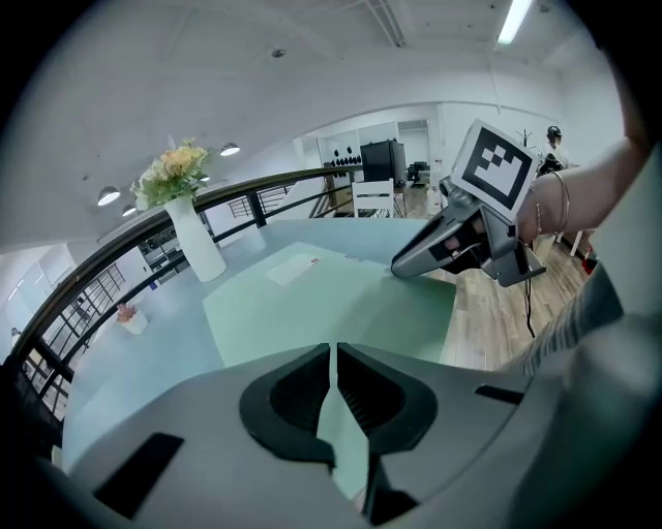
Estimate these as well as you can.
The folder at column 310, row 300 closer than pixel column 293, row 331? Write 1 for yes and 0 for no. 0
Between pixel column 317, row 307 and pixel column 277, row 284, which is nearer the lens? Of the two, pixel column 277, row 284 and pixel column 317, row 307, the one nearest the camera is pixel column 317, row 307.
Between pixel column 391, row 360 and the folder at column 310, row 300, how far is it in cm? The distance separating the folder at column 310, row 300 and pixel column 391, row 360 is roughly 13cm.
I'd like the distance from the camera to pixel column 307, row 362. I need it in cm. The range from the camera to pixel column 307, row 362 is 8cm.
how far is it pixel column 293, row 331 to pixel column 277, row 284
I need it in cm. Measured in 3D, the distance from pixel column 293, row 331 to pixel column 277, row 284 is 8cm.
